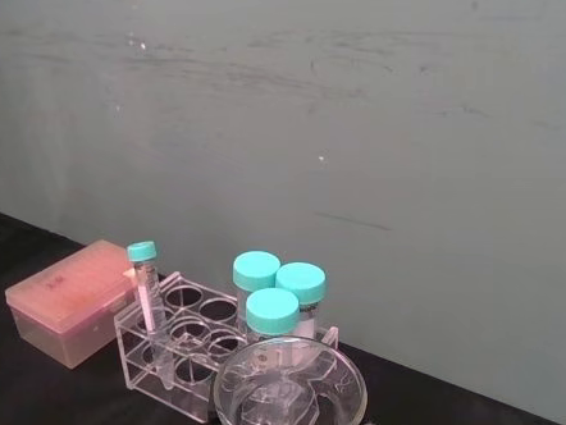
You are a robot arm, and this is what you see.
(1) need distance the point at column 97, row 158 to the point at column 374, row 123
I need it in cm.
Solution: 58.6cm
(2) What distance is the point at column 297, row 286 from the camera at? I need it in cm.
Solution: 33.7cm
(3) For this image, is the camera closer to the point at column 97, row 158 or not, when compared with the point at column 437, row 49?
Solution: no
